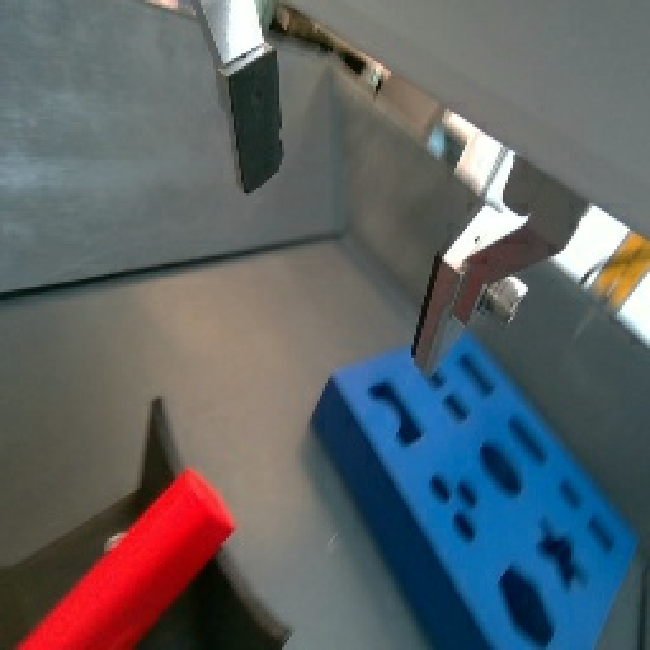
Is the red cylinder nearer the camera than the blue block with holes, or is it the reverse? The red cylinder
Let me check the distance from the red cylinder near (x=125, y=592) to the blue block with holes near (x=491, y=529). 0.264 m
